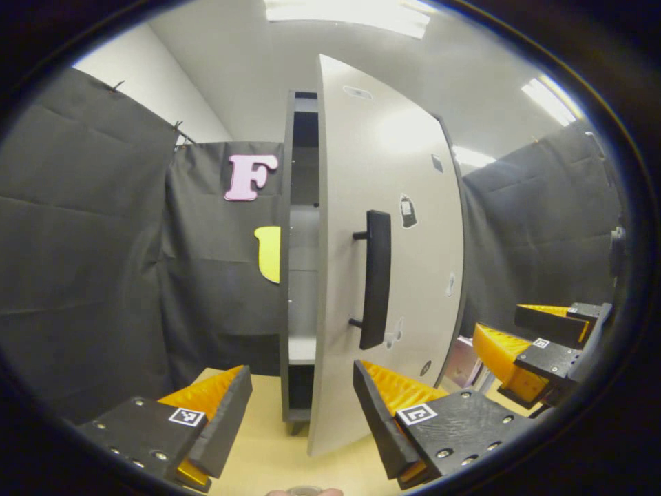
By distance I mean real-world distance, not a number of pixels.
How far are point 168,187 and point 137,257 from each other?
1.603 ft

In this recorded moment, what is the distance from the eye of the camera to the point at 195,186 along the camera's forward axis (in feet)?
3.340

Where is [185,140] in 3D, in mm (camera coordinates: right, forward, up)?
(-976, 1134, 880)

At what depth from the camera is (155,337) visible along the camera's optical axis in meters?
0.718

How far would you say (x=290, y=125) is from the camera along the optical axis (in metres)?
0.384

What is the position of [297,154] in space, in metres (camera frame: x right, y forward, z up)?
(-0.105, 0.704, 0.371)

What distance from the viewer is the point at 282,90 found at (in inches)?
76.05

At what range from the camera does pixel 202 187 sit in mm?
1030

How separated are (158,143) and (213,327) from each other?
119.9cm

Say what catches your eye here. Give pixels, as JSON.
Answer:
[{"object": "wooden bench", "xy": [268, 448]}, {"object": "cabinet door", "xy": [385, 262]}]

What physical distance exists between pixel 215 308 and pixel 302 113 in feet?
3.170

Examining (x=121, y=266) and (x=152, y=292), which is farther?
(x=152, y=292)

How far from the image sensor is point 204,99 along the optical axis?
1.873 meters

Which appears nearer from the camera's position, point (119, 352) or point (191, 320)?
point (119, 352)

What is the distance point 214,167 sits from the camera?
1.082 metres

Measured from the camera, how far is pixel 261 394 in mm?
613

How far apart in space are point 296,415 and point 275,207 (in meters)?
1.033

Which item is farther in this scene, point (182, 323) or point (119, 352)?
point (182, 323)
